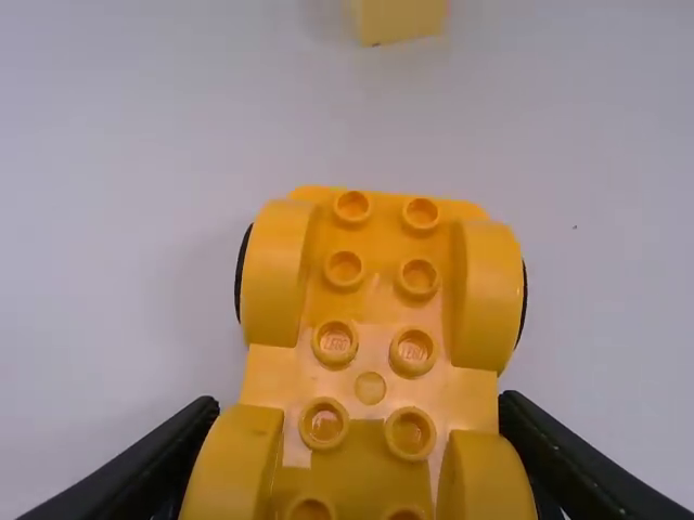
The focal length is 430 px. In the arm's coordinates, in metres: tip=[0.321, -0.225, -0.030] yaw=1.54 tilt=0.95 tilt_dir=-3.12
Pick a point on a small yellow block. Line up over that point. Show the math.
Small yellow block: at (384, 21)
Where the gripper would land: (358, 417)
Gap right in the image ~ 0.010 m
Gap up in the image ~ 0.136 m
Image right, in the arm's axes = (cos(yaw), sin(yaw)) = (cos(1.54), sin(1.54)) = (0.031, 1.000)
Image up, in the arm's axes = (-sin(yaw), cos(yaw)) = (-1.000, 0.031)
Move = gap right * image right + gap up * image up = 0.010 * (0.031, 1.000) + 0.136 * (-1.000, 0.031) = (-0.136, 0.014) m
Target = tip + move = (0.321, -0.225) + (-0.136, 0.014) = (0.185, -0.211) m
Length of the move = sqrt((-0.136)**2 + 0.014**2) = 0.137 m
Already lined up (within 0.02 m)? 0.137 >= 0.02, so no
